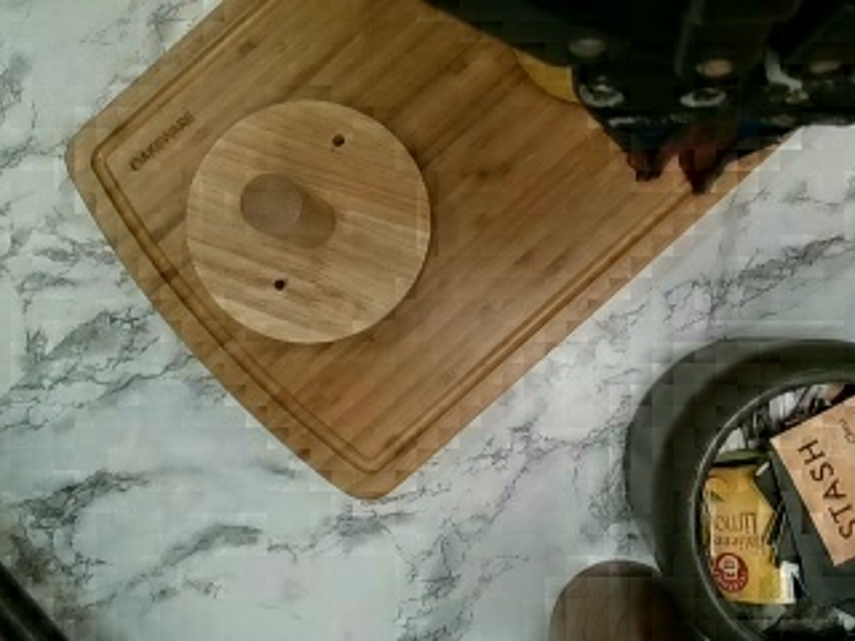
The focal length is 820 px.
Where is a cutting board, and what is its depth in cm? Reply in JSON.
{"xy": [508, 228], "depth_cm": 50.8}
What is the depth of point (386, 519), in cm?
52.2
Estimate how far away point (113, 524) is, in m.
0.523
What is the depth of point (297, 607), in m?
0.521
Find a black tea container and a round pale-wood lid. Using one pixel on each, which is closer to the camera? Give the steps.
Black tea container: at (824, 492), depth ≈ 38.9 cm
Round pale-wood lid: at (308, 223), depth ≈ 43.5 cm
Compare the depths: 38.9 < 43.5
Closer: black tea container
